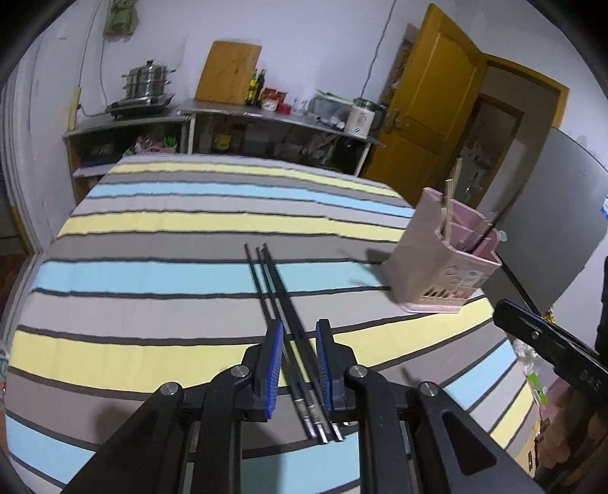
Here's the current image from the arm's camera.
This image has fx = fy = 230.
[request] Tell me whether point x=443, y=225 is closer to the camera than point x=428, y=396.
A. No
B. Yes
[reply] A
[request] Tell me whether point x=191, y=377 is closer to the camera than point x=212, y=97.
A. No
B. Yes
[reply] B
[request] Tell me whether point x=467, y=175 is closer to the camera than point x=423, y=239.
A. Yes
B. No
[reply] B
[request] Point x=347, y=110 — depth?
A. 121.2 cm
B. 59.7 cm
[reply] A
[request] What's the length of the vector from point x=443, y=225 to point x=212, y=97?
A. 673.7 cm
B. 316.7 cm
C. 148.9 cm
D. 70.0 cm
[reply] C
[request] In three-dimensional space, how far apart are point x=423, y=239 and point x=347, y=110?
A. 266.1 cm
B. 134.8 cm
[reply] B
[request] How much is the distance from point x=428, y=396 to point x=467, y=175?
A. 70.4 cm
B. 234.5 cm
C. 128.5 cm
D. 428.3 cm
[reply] D
